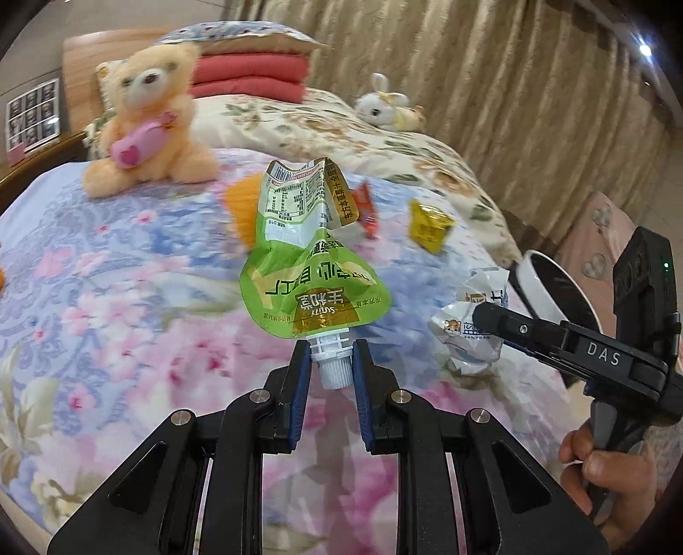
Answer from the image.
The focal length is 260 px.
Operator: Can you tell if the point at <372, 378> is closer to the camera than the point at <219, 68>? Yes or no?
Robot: Yes.
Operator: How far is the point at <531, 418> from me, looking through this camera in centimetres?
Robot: 15.8 cm.
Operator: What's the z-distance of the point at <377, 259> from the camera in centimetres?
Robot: 26.7 cm.
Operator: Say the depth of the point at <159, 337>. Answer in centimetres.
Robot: 14.8 cm.
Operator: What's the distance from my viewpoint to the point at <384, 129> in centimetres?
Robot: 75.8 cm.
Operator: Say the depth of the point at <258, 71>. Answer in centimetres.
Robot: 64.9 cm.
